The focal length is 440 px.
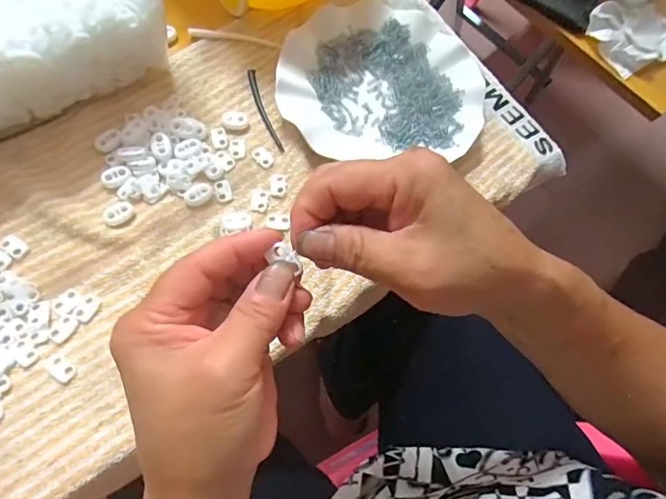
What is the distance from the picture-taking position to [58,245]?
32.7 centimetres

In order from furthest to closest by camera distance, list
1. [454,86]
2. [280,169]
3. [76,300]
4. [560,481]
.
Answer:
[454,86] → [280,169] → [76,300] → [560,481]

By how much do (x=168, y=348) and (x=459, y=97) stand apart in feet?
1.118

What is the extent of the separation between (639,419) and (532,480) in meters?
0.082

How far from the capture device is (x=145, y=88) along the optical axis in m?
0.376

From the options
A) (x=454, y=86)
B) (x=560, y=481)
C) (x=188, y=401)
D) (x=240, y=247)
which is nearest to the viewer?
(x=188, y=401)

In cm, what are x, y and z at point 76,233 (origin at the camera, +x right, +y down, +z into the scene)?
(-19.0, -1.2, 32.8)

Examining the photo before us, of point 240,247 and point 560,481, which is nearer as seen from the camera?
point 240,247

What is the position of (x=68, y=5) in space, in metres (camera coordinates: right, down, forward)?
(-0.180, -0.166, 0.298)

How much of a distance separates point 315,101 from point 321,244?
0.230 m

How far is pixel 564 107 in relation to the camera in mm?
1227

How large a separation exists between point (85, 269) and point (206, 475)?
0.212 meters

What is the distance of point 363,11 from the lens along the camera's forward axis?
42.1cm

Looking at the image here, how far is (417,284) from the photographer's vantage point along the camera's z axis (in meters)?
0.183

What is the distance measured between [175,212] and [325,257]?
18.8 cm

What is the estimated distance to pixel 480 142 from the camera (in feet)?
1.357

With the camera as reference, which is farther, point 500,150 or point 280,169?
point 500,150

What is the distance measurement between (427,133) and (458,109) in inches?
1.58

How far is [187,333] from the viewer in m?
0.189

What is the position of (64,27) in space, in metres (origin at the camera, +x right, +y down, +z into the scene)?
(-0.179, -0.148, 0.292)

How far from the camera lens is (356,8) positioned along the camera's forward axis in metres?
0.420

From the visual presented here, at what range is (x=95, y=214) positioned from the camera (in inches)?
13.15

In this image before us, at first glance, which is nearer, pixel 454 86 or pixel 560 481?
pixel 560 481
